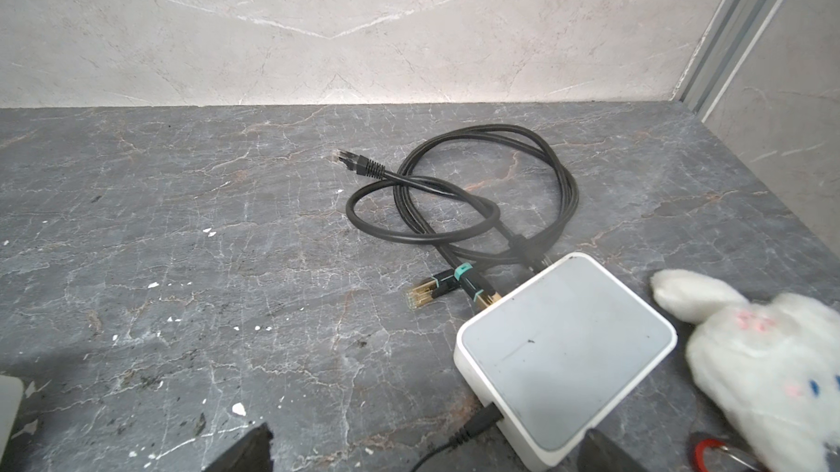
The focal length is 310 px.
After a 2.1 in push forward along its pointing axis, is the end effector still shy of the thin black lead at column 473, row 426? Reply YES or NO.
NO.

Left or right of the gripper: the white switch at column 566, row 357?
The white switch at column 566, row 357? right.

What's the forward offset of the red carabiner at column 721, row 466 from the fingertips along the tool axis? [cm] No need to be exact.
3 cm more.

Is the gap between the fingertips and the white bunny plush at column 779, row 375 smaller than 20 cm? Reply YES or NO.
YES.

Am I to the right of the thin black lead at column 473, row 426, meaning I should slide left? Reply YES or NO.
NO.

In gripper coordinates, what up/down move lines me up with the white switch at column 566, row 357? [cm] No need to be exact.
For the arm to point straight at the white switch at column 566, row 357, its up/down shift in gripper coordinates is 2 cm down.

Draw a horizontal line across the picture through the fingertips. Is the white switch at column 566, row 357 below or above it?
In the picture, the white switch at column 566, row 357 is above the fingertips.

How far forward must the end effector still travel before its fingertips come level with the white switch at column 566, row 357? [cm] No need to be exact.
It's 6 cm.

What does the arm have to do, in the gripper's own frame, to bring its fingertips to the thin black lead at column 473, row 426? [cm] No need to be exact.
Shift 2 cm to the right, 4 cm down and 4 cm forward.

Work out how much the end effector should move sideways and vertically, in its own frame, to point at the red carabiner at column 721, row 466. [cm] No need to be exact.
Aligning the claw with the red carabiner at column 721, row 466 in the gripper frame takes 14 cm to the right and 6 cm down.

